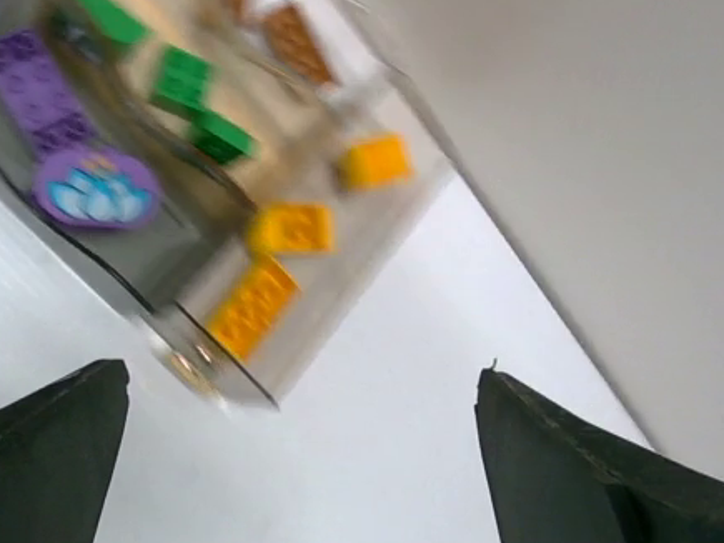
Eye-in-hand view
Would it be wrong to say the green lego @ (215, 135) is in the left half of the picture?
No.

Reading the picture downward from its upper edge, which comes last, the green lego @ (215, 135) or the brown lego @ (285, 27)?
The green lego.

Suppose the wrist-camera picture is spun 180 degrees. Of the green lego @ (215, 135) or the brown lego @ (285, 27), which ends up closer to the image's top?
The green lego.

